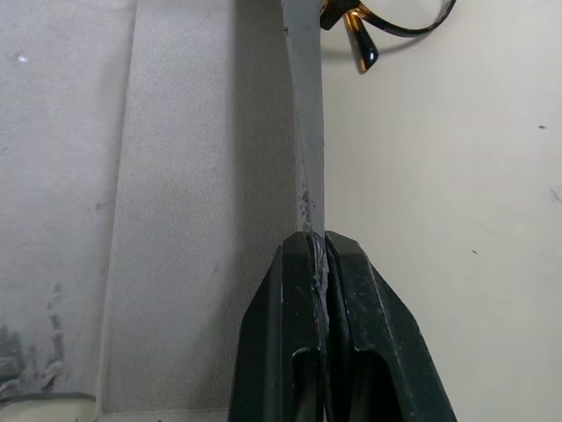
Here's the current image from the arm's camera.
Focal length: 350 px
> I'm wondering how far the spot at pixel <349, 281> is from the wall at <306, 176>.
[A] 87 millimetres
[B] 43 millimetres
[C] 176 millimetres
B
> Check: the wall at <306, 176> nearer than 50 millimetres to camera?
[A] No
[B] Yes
A
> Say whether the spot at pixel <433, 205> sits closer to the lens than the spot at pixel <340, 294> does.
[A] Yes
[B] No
B
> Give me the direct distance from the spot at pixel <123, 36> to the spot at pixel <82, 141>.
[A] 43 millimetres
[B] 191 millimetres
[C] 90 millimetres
A
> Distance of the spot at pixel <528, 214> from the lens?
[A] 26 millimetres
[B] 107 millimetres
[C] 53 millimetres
B
